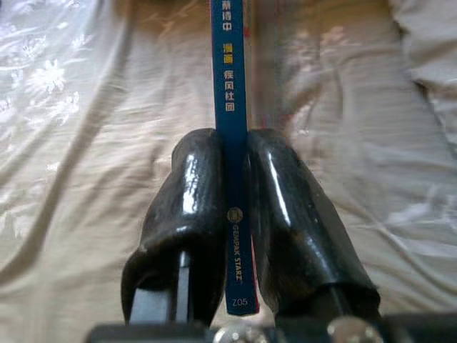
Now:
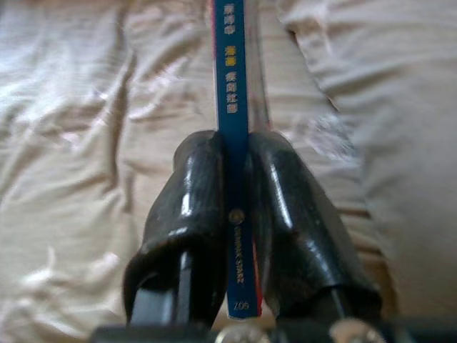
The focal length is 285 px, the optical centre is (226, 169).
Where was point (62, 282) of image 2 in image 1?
hidden
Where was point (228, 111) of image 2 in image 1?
moved
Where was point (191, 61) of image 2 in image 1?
[313, 111]
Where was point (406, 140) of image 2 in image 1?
out of view
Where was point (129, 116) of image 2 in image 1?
hidden
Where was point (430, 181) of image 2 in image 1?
out of view
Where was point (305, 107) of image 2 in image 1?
[442, 179]
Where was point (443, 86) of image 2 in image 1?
out of view
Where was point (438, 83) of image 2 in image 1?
out of view
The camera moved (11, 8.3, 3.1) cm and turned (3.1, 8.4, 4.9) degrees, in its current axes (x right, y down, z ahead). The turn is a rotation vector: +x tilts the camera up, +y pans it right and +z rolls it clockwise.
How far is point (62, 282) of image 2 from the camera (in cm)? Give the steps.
Same point in image 1: hidden, so can't triangulate
Depth by eye ≈ 24.5 cm
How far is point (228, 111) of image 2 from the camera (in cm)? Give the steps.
Same point in image 1: it moved, so can't triangulate
Depth by eye ≈ 8.8 cm
